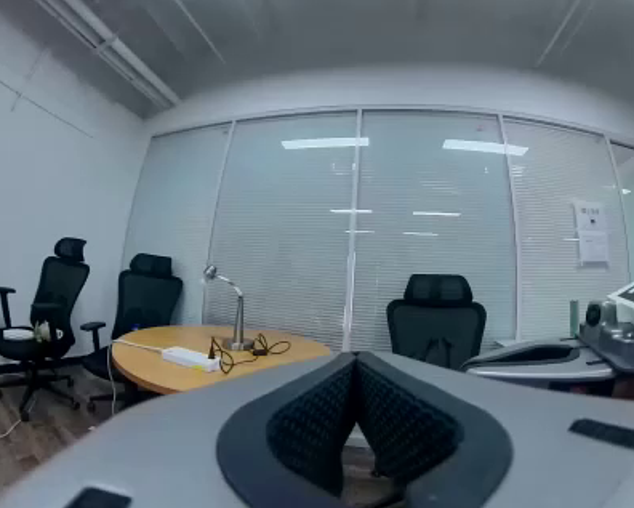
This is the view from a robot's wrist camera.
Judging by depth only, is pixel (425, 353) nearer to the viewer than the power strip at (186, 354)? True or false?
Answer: false
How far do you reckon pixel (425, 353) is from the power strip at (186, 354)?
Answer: ~106.6 cm
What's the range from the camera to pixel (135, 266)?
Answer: ~175.6 cm
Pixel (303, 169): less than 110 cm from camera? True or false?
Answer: false
